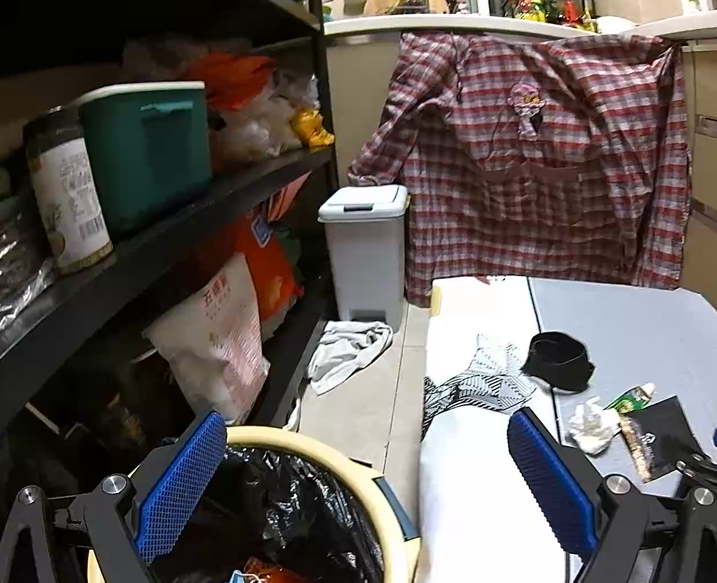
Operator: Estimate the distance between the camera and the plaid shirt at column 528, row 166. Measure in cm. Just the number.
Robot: 79.4
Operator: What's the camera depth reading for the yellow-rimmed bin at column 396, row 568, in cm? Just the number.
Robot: 18.8
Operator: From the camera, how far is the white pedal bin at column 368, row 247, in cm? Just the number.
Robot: 80.7
